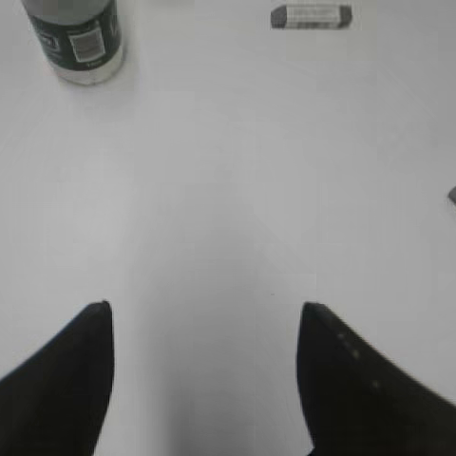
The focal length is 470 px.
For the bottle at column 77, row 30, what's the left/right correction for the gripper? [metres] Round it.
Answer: left 0.08
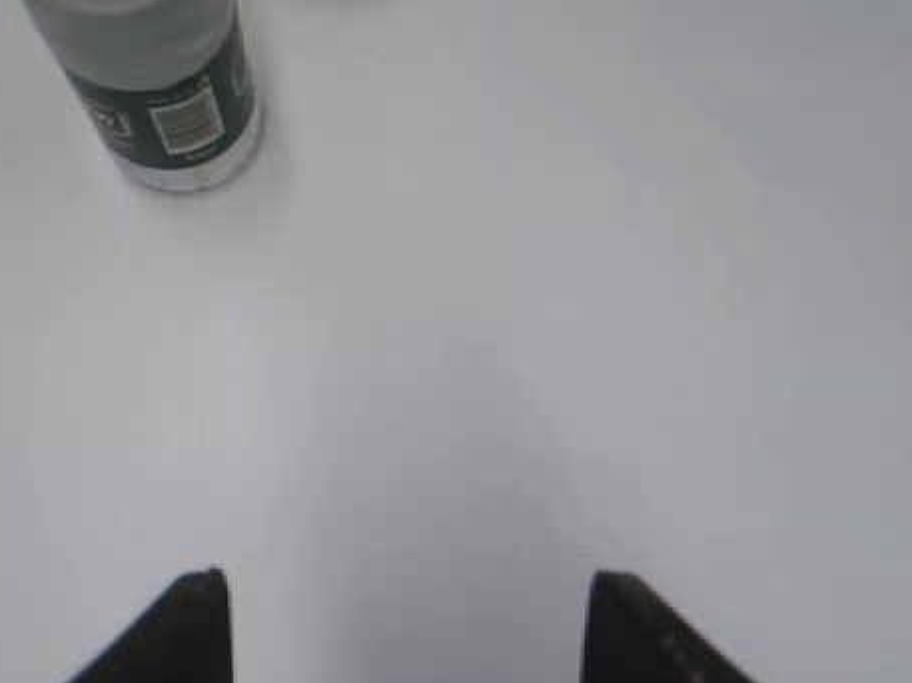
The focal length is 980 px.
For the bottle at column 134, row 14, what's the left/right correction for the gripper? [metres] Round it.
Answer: left 0.07
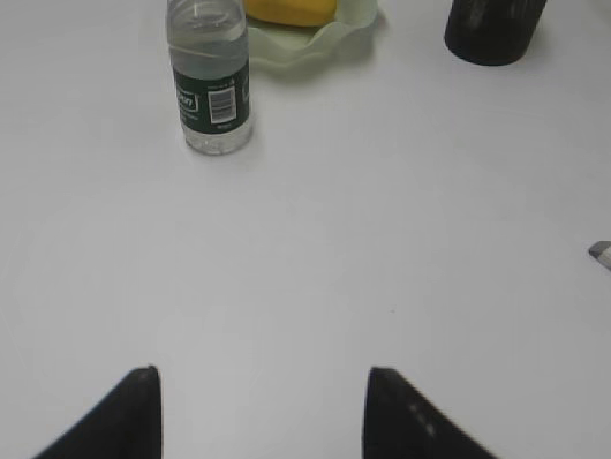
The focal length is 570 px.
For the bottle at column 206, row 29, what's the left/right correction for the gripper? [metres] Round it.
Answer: left 0.03
